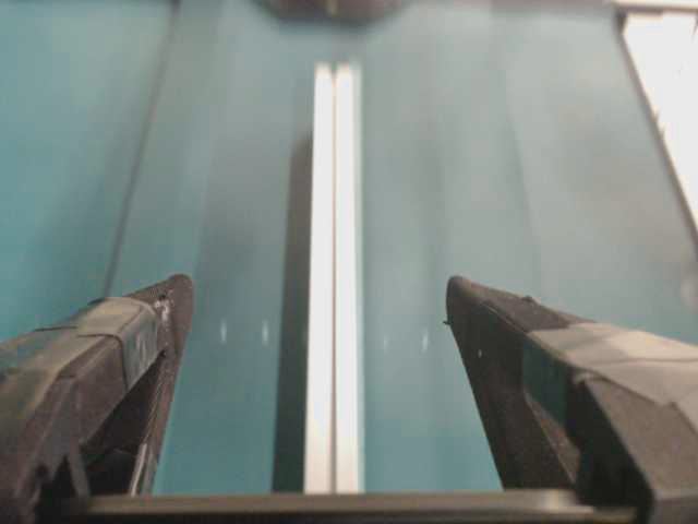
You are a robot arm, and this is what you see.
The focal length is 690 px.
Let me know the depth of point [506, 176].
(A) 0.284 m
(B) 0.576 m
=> (B)
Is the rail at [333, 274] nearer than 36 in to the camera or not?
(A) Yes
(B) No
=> (A)
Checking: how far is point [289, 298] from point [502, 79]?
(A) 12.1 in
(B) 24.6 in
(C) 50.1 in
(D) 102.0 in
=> (A)
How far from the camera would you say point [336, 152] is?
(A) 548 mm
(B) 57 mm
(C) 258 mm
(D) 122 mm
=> (A)
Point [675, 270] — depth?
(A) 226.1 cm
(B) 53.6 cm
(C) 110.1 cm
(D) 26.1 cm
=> (B)
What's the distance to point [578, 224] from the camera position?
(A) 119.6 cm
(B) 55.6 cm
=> (B)
